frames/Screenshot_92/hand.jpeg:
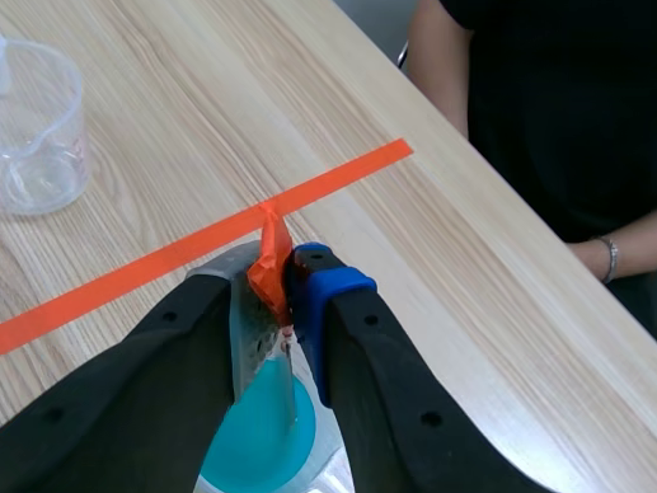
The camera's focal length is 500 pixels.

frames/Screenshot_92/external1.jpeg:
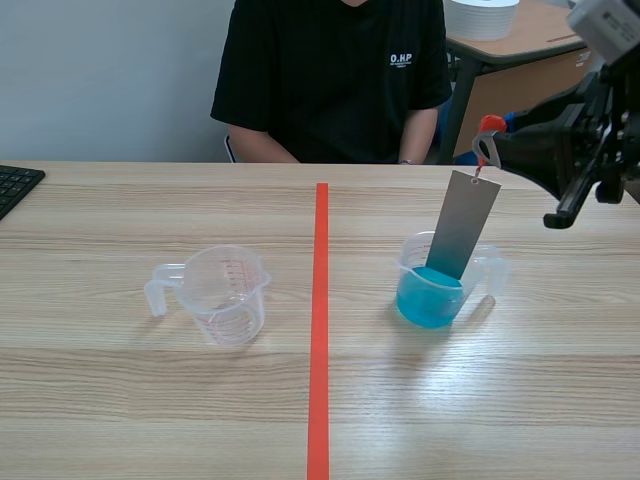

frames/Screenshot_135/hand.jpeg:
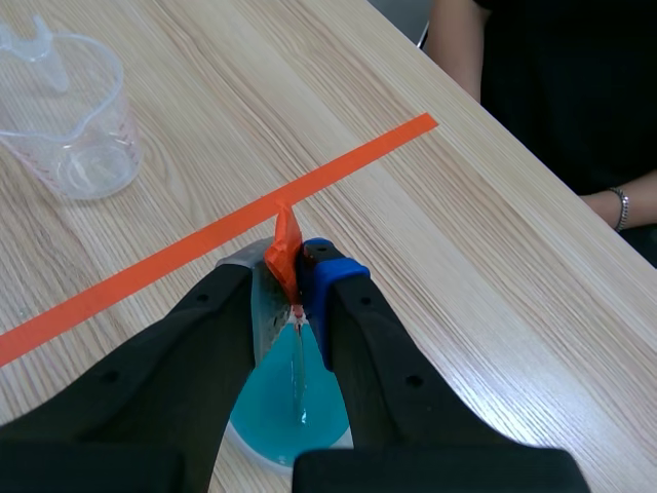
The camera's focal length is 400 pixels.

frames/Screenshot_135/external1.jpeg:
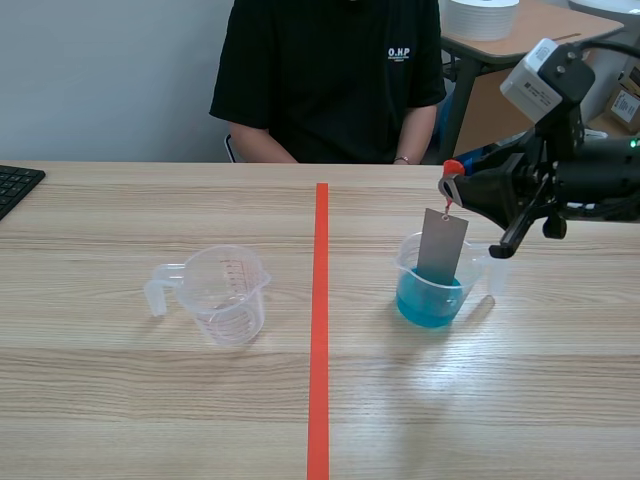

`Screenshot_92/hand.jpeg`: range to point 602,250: 0.608 meters.
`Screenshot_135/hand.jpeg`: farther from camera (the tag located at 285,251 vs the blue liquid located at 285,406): The blue liquid.
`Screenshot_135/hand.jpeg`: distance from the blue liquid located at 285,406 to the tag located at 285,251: 0.173 meters.
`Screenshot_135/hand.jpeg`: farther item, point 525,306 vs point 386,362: Point 525,306.
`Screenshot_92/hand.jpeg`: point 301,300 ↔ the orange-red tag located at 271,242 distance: 0.015 meters.
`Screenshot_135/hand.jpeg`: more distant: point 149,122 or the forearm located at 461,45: The forearm located at 461,45.
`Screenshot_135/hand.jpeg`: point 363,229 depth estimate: 0.342 meters.
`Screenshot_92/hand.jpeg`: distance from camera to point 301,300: 0.114 meters.
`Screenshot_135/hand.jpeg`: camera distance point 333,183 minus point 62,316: 0.085 meters.
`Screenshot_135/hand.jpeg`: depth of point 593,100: 0.500 meters.
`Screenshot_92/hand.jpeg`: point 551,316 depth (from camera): 0.420 meters.
